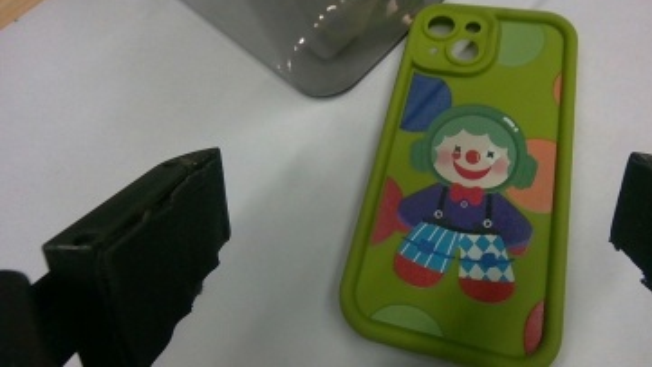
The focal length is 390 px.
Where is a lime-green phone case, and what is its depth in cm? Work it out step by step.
Pixel: (456, 273)
Opposite edges: (370, 178), (568, 191)
Span in the image = √((568 - 370)² + (191 - 178)²) = 198 px
True span ≈ 7.5 cm
Depth = focal length × true span / span in the image = 390 × 7.5 / 198 = 14.8 cm
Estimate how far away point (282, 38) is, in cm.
15.5
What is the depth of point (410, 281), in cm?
13.8
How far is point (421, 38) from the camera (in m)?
0.183
